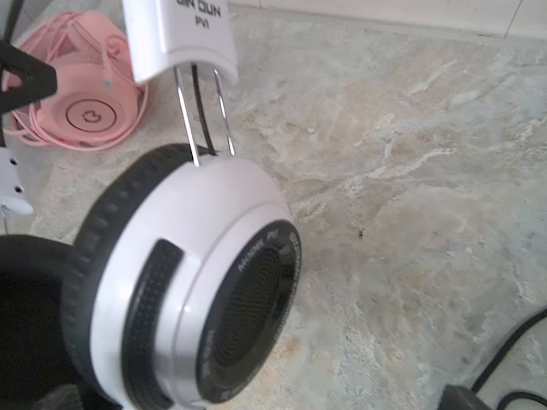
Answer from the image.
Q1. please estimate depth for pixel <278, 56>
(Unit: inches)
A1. 18.9 in

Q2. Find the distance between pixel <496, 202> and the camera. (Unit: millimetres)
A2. 353 mm

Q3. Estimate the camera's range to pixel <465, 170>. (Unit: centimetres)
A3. 37.2 cm

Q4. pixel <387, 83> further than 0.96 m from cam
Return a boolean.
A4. false

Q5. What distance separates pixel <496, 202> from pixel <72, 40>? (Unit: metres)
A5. 0.476 m

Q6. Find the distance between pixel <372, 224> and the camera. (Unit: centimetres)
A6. 35.7 cm

